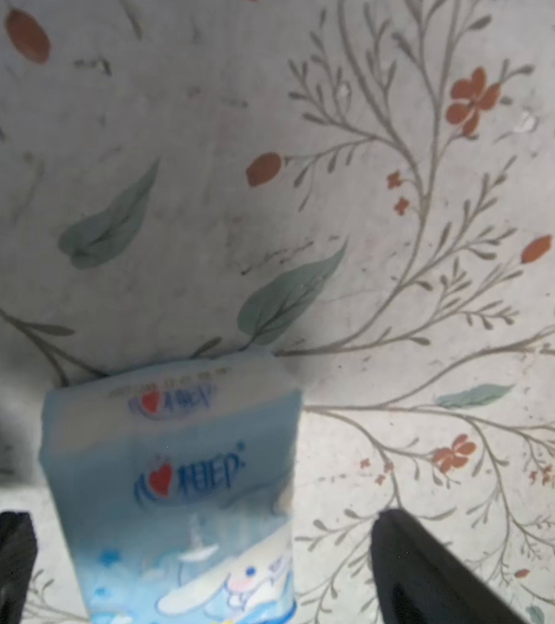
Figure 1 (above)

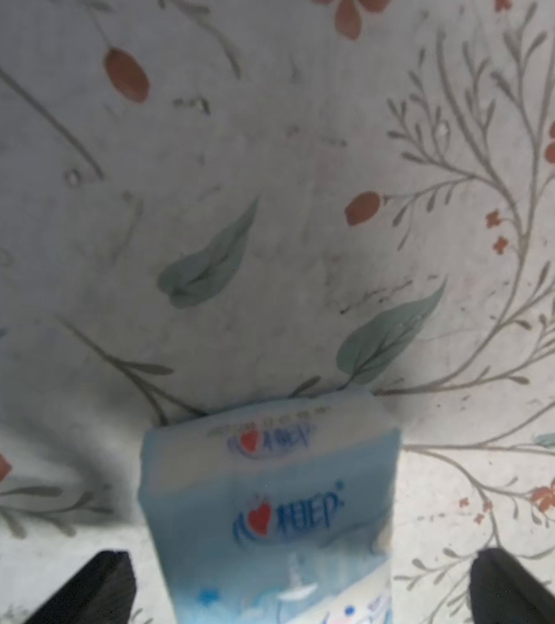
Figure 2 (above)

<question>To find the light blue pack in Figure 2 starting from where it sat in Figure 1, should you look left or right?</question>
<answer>Right</answer>
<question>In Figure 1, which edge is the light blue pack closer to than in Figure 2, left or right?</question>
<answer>Left</answer>
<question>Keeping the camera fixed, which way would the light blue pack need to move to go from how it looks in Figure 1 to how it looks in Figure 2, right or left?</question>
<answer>Right</answer>
